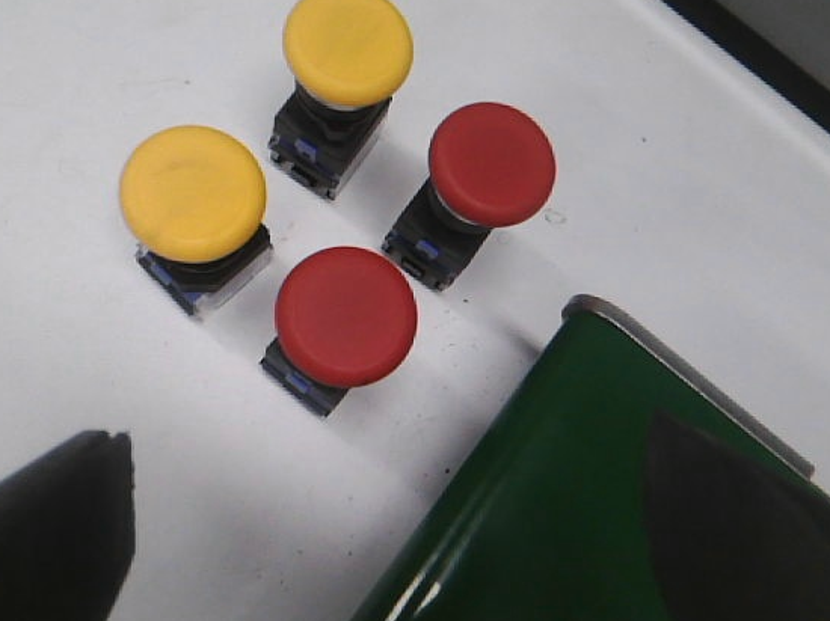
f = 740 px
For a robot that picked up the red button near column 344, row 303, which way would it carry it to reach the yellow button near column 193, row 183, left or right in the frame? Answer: Left.
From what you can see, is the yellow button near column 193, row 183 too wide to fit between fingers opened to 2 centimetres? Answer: Yes.
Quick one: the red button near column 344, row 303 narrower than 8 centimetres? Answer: Yes.
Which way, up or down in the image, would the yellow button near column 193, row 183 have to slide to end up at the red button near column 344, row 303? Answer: Down.
